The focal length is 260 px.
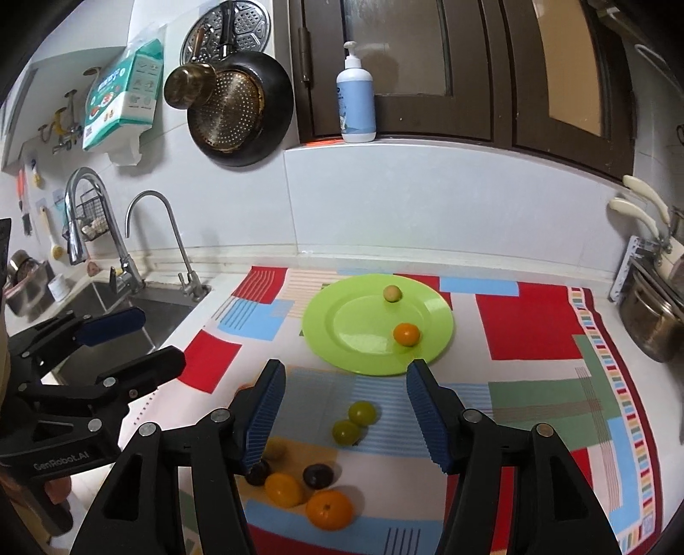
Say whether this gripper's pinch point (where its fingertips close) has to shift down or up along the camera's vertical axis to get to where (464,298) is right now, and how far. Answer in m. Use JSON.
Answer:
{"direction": "up", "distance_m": 0.029}

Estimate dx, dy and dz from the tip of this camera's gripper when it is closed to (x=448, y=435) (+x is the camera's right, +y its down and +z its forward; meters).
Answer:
(0.030, 0.007, -0.061)

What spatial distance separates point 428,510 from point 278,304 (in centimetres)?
38.2

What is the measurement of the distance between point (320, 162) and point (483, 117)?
30.8 cm

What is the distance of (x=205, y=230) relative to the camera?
0.530 m

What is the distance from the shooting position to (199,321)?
1.374 feet

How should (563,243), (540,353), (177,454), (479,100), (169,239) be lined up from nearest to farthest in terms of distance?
(177,454), (540,353), (479,100), (563,243), (169,239)

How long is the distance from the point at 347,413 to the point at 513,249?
1.310ft

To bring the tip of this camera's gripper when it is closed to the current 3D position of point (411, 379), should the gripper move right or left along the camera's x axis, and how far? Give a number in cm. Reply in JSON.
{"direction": "right", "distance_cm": 2.8}

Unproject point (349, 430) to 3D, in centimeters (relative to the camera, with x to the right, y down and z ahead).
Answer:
(0.3, 13.2, 23.0)

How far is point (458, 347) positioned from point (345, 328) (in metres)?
0.164

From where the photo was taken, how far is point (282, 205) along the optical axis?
462 mm

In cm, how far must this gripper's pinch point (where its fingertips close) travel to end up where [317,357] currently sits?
22.3

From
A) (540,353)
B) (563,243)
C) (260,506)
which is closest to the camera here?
(260,506)

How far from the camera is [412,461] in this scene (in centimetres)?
21.6

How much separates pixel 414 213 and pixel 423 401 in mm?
383

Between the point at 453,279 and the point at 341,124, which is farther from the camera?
the point at 453,279

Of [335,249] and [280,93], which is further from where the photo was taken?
[335,249]

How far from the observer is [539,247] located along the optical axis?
1.285 feet

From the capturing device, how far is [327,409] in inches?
10.88

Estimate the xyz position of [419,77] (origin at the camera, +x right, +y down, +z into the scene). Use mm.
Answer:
(134, -392, 343)

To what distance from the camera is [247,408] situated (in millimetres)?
81

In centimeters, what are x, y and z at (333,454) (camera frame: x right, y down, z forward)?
(-1.2, 16.1, 23.0)

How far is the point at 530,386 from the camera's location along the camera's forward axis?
0.862ft

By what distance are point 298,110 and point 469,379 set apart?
0.528 meters

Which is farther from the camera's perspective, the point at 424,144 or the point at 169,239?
the point at 169,239

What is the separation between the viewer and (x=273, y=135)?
363mm
